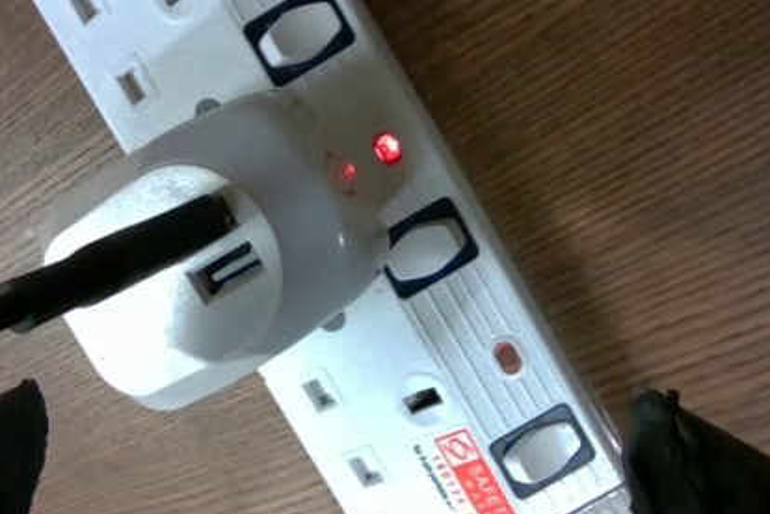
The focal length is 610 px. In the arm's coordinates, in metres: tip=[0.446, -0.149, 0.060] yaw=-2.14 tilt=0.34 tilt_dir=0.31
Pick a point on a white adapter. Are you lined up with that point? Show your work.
White adapter: pixel (183, 332)
Spot straight below the gripper: (387, 315)
Offset right in the image ≈ -0.032 m
Offset up in the image ≈ 0.006 m (measured in the arm's xy plane; from this camera angle, the point appears below the landing spot)
Image right, in the arm's axes = (cos(yaw), sin(yaw)) = (cos(-2.14), sin(-2.14)) = (-0.539, -0.842)
Image up, in the arm's axes = (-sin(yaw), cos(yaw)) = (0.842, -0.539)
Move = offset right × image right + offset up × image up = -0.032 × (-0.539, -0.842) + 0.006 × (0.842, -0.539) = (0.022, 0.024) m
New position = tip + move = (0.446, -0.149) + (0.022, 0.024) = (0.468, -0.125) m
Distance to move = √(0.022² + 0.024²) = 0.033 m
Lined up (within 0.02 m)? 0.033 ≥ 0.02, so no
